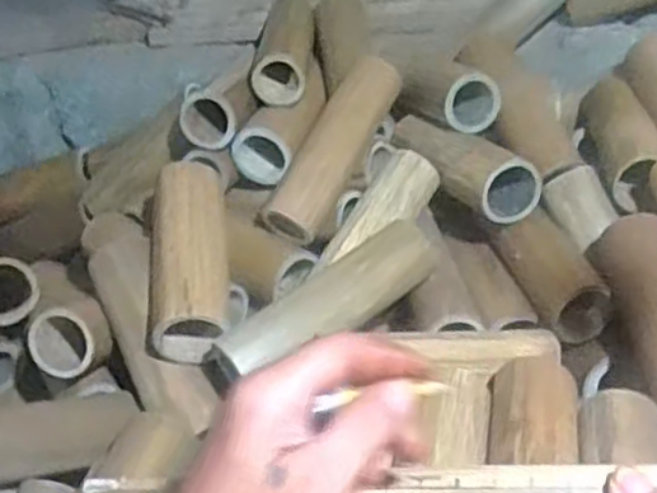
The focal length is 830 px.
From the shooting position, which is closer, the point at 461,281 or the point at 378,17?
the point at 461,281

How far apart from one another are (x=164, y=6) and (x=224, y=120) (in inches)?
10.60

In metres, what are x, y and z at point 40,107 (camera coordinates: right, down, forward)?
(-0.361, -0.174, 1.053)

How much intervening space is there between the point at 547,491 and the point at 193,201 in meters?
0.409

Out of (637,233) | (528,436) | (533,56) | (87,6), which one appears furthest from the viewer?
(87,6)

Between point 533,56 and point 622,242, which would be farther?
point 533,56

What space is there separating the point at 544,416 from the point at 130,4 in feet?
2.355

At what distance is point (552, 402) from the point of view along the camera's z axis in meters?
0.510

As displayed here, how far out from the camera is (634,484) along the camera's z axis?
0.370m

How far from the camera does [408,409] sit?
1.160 feet

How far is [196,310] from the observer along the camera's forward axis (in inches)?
23.98

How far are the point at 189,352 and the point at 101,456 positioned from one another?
0.098 meters

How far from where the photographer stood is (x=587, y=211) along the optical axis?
2.223 ft

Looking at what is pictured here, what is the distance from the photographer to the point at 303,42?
97.4 centimetres

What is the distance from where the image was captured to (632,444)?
0.484 meters

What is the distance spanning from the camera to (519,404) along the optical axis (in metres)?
0.515

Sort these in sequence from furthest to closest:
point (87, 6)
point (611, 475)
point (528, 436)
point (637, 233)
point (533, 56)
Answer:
point (87, 6) > point (533, 56) > point (637, 233) > point (528, 436) > point (611, 475)

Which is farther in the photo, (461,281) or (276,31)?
(276,31)

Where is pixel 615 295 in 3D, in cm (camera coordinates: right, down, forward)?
(21.3, 3.6, 61.0)

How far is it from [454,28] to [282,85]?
0.231m

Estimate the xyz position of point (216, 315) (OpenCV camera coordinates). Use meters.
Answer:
(-0.082, 0.051, 0.613)

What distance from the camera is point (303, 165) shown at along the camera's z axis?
717 mm

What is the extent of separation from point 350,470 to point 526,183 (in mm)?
414
